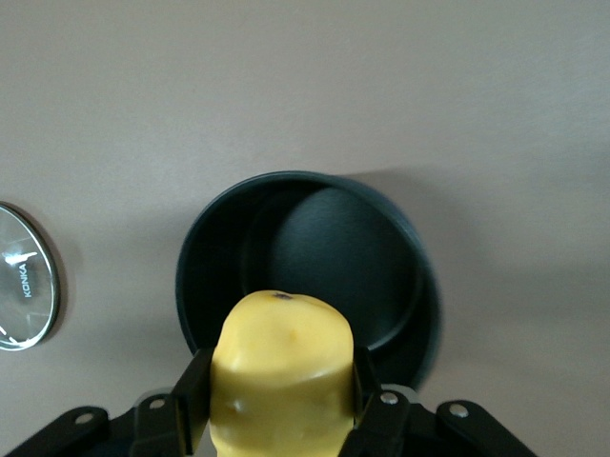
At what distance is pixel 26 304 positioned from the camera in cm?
41.3

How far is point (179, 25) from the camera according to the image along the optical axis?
0.314m

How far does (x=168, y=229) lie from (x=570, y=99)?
0.337 meters

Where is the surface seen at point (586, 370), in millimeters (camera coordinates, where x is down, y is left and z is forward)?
(102, -202, 264)

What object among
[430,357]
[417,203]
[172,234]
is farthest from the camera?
[172,234]

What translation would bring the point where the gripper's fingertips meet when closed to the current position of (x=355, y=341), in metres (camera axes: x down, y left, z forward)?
(0.036, -0.052, 0.152)

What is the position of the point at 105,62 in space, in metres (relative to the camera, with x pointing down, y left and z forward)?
(-0.157, 0.189, 0.342)

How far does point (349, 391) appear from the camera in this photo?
0.140 metres

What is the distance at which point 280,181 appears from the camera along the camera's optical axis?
0.227 metres

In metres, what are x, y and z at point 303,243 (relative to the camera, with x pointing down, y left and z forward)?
(0.011, 0.003, 0.311)

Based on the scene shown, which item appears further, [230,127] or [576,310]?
[230,127]

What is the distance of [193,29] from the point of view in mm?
311

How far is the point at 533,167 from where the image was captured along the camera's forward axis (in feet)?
0.834

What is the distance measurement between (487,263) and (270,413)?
0.682ft

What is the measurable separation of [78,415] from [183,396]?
0.029 m

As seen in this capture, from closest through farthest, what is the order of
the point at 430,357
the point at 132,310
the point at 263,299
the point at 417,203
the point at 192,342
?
the point at 263,299 → the point at 430,357 → the point at 192,342 → the point at 417,203 → the point at 132,310

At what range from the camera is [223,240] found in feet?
0.927

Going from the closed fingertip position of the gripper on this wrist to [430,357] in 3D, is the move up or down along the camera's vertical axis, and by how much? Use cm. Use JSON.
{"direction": "down", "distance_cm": 2.3}

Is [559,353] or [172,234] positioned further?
[172,234]

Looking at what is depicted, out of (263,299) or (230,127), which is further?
(230,127)

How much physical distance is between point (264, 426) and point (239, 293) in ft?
0.623

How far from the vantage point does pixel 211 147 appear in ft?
1.063

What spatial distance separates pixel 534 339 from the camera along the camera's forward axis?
271 mm

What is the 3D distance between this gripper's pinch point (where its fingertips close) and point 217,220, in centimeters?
12.0

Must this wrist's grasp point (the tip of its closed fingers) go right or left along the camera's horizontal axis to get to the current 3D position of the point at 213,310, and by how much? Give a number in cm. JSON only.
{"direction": "left", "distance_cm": 6.1}

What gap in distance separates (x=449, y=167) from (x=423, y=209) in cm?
3.6

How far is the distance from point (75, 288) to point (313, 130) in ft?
1.031
